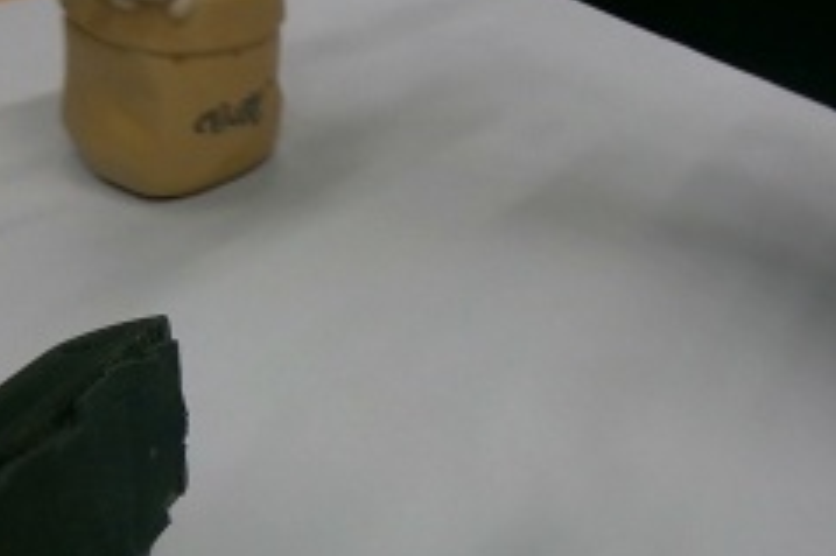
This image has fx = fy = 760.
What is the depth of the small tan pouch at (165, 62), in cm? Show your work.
Real size ~ 7.5 cm
Edges: (68, 62), (278, 62)
Size in the image = 278 - 68 = 210 px
Depth = focal length * real size / size in the image = 760 * 7.5 / 210 = 27.1 cm
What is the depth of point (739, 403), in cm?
28.2
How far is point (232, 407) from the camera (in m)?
0.233
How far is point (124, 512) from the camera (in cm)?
7.6
